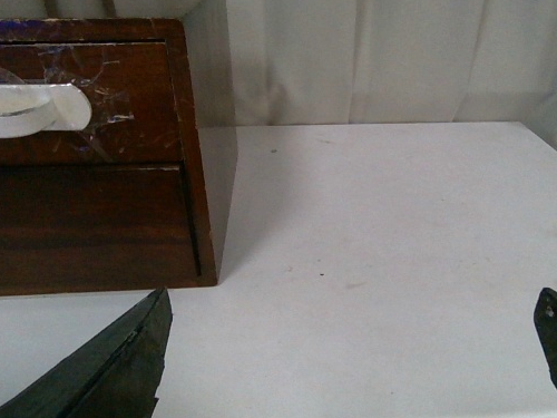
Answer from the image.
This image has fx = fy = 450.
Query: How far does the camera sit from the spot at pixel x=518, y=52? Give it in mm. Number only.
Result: 610
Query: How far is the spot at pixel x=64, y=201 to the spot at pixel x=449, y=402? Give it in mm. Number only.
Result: 299
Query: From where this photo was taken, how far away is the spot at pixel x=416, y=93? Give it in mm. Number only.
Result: 643
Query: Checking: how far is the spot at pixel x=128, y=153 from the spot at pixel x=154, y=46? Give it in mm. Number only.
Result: 77
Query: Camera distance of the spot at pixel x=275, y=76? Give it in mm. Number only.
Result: 632
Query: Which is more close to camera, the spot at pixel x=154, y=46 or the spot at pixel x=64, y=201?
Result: spot at pixel x=154, y=46
